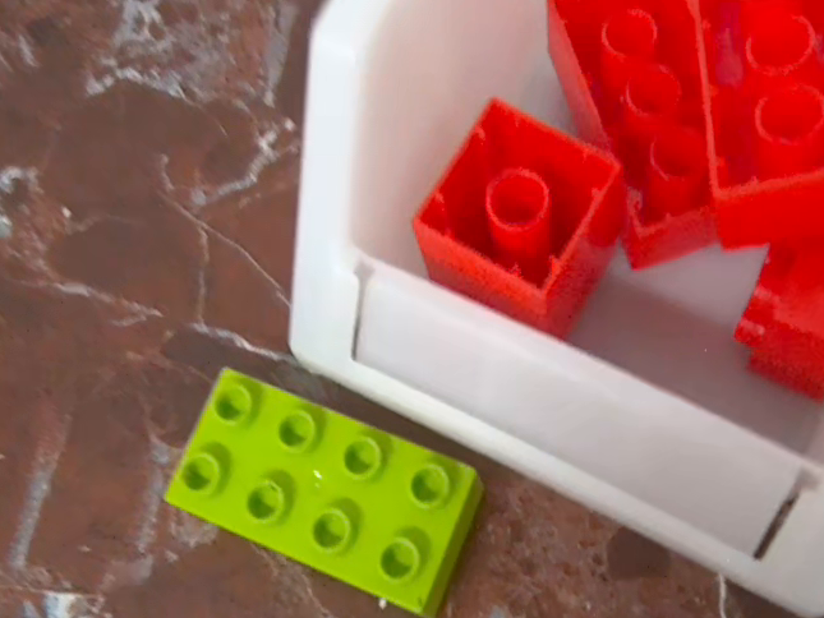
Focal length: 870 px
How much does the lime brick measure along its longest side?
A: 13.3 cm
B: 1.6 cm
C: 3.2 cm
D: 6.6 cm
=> D
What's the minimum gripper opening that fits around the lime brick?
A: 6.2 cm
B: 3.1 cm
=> B
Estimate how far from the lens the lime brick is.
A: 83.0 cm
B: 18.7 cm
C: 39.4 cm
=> B
